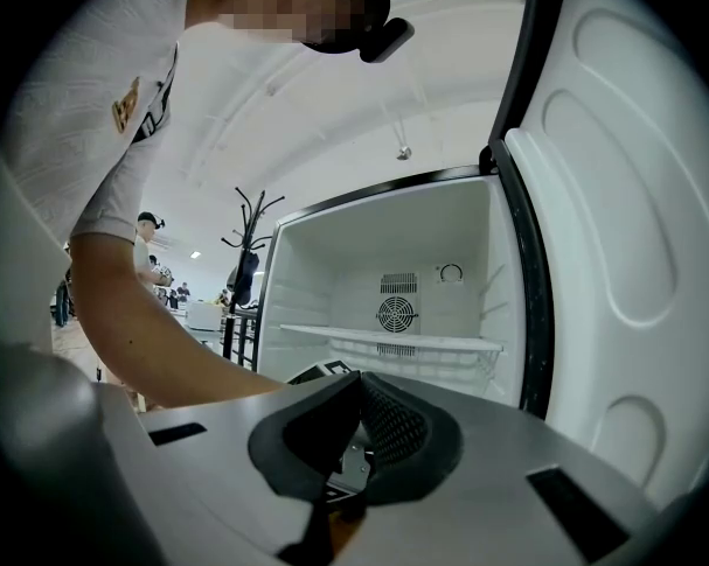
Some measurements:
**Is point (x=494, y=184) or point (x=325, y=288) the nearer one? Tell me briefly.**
Weighing point (x=494, y=184) against point (x=325, y=288) for camera distance, the nearer is point (x=494, y=184).

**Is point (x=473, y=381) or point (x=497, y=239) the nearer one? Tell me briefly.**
Weighing point (x=473, y=381) against point (x=497, y=239) for camera distance, the nearer is point (x=497, y=239).

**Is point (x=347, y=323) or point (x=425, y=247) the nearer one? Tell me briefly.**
Weighing point (x=347, y=323) against point (x=425, y=247) for camera distance, the nearer is point (x=425, y=247).

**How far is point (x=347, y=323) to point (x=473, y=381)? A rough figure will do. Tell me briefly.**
Taking depth into account, point (x=347, y=323) and point (x=473, y=381) are 32 cm apart.

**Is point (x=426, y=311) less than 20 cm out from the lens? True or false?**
false

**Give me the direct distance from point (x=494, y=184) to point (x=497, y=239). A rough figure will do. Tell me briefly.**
Going straight from point (x=494, y=184) to point (x=497, y=239) covers 7 cm.

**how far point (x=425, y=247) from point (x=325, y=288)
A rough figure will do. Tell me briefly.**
The direct distance between point (x=425, y=247) and point (x=325, y=288) works out to 28 cm.

